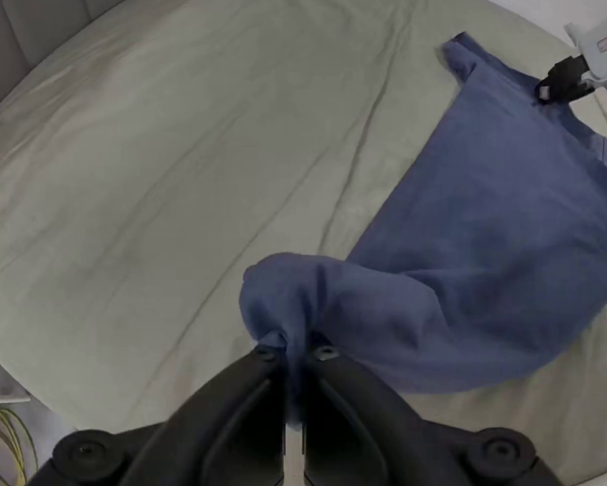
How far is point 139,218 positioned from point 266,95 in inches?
6.34

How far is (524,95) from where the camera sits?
11.84 inches

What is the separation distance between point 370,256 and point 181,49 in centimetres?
32.7

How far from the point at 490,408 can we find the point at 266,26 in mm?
469

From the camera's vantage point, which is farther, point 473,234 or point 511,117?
point 511,117

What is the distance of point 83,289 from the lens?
0.523 feet

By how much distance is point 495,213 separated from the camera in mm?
208

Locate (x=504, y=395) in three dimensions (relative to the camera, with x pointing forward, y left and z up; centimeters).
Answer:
(15.6, -14.1, -11.0)

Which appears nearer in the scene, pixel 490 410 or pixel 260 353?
pixel 260 353

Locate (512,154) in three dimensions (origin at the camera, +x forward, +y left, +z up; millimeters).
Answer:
(246, -222, 88)

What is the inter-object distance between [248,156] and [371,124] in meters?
0.11

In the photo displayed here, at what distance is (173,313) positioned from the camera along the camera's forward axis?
0.16 metres

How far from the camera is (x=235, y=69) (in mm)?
266

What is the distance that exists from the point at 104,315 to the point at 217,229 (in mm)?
96

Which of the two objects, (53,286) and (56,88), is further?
(56,88)

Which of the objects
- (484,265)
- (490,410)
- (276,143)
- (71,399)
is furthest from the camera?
(276,143)

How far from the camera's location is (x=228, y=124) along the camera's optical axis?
0.752ft

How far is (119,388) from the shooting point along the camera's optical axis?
0.14 metres

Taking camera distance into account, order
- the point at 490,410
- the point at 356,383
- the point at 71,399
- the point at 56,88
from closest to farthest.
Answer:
the point at 356,383, the point at 71,399, the point at 490,410, the point at 56,88

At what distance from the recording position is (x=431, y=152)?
23.3 cm

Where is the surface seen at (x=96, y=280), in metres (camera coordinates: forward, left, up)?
(0.163, 0.139, -0.029)

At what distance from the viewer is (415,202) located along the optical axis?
209 mm

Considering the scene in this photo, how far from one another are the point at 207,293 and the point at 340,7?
0.47 meters
